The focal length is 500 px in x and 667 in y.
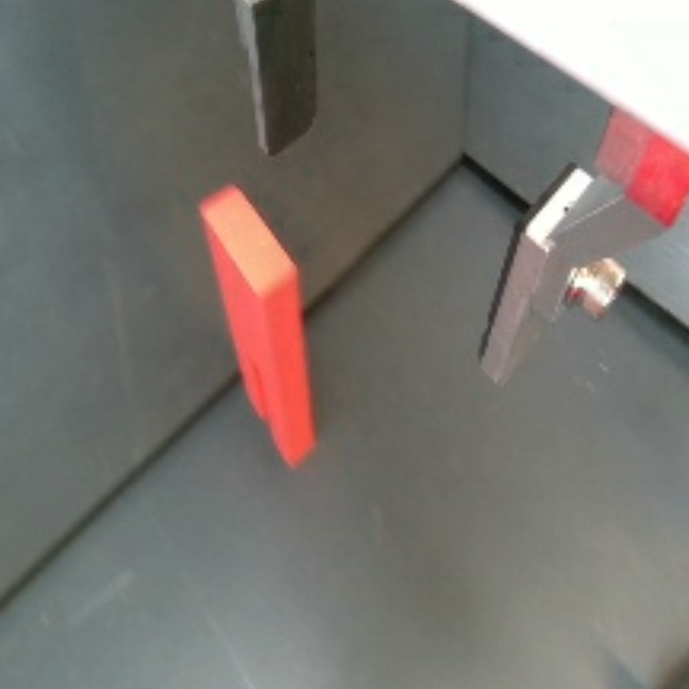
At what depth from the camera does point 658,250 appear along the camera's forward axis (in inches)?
10.74

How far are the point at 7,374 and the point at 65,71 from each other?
0.329 ft

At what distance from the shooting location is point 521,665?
20.8 centimetres

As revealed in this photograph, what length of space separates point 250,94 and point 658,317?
247mm

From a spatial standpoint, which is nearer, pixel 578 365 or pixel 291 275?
pixel 291 275

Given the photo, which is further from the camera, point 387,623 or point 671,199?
point 387,623

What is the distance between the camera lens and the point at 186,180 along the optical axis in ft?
0.793

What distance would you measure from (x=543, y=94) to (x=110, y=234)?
25.6 centimetres

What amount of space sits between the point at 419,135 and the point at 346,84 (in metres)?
0.055

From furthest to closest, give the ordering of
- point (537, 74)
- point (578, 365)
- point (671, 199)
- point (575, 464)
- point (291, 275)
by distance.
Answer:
point (537, 74), point (578, 365), point (575, 464), point (291, 275), point (671, 199)

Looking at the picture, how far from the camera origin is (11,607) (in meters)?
0.220

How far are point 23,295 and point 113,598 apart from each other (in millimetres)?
106

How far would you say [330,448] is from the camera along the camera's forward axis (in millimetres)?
251

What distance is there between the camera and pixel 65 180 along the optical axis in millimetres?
216

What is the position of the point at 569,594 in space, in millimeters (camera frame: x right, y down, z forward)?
(99, 83, 220)

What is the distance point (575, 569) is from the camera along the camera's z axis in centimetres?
22.4

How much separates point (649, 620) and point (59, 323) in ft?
0.899

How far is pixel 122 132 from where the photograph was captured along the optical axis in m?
0.226

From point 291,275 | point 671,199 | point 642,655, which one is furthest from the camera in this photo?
point 642,655

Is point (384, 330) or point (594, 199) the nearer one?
point (594, 199)

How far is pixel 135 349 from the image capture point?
23.5 centimetres

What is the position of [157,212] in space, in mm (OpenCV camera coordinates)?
(-88, -47, 236)

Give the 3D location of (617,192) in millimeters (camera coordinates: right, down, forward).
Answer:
(49, -20, 88)
